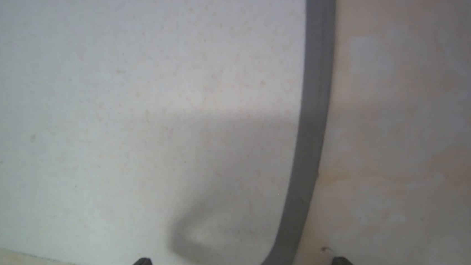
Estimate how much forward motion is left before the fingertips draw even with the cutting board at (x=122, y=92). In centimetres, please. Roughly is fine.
About 3 centimetres.
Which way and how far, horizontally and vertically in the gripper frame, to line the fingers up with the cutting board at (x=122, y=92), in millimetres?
Left: 60 millimetres, then up: 70 millimetres.
